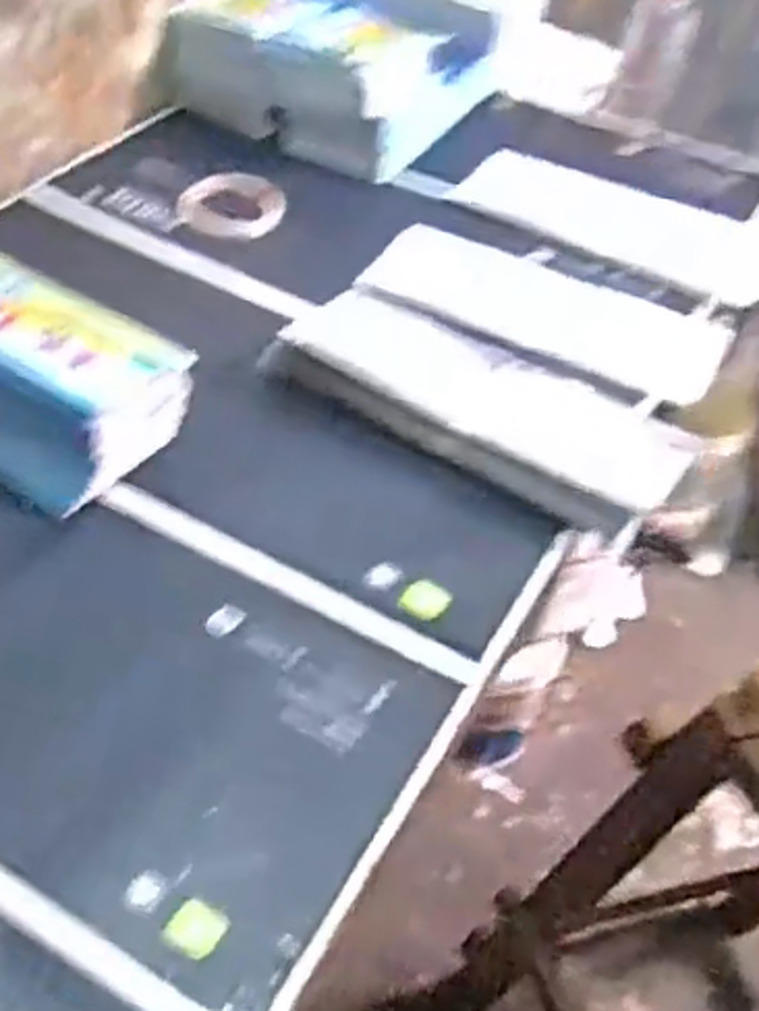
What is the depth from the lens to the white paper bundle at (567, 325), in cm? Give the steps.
Opposite edges: (377, 257), (717, 370)
Actual size parallel to the image plane ≈ 32.6 cm
Size in the image = √((717 − 377)² + (370 − 257)²) = 358 px
Focal length ≈ 1150 px
Depth = focal length × actual size / size in the image = 1150 × 32.6 / 358 = 104.7 cm
